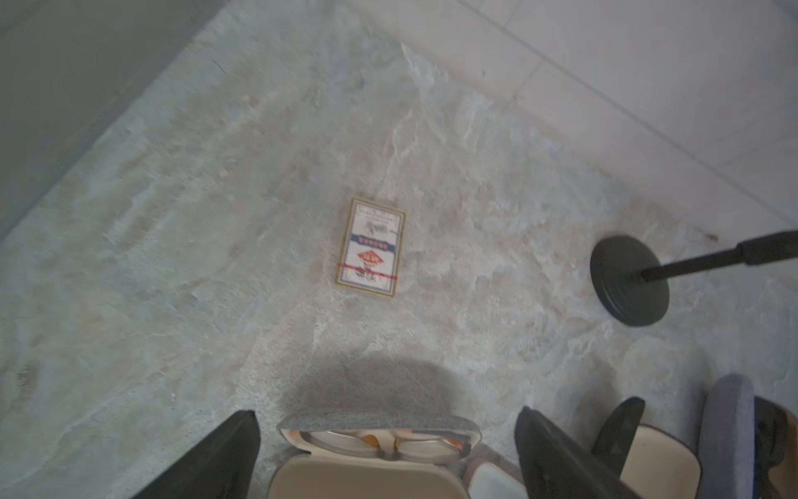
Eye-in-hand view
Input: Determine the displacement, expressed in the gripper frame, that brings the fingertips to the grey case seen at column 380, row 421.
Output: left by 0.5 cm; down by 10.1 cm; forward by 7.0 cm
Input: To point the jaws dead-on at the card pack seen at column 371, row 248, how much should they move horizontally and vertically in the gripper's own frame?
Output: left by 1.6 cm; down by 2.3 cm
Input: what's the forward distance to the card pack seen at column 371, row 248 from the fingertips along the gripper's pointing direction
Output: approx. 18.6 cm
